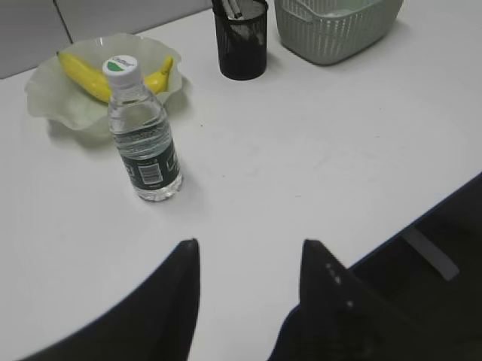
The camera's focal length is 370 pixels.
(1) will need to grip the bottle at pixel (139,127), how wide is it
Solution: 5.4 cm.
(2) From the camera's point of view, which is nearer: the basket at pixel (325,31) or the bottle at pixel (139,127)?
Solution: The bottle.
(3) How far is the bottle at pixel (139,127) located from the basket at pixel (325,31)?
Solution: 33.6 cm.
